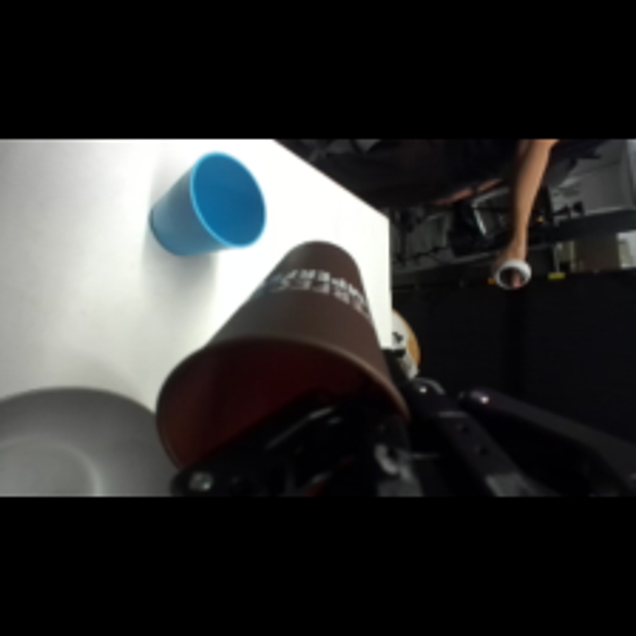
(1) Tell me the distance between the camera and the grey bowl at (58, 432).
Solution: ~23.8 centimeters
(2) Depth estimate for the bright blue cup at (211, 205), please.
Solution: ~34.7 centimeters
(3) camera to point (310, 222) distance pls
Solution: ~50.1 centimeters
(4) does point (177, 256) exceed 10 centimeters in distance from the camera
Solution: Yes
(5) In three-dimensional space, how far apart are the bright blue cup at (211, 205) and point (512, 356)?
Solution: ~79.3 centimeters
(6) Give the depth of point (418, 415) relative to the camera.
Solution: ~10.3 centimeters
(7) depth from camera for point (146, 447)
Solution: ~26.0 centimeters
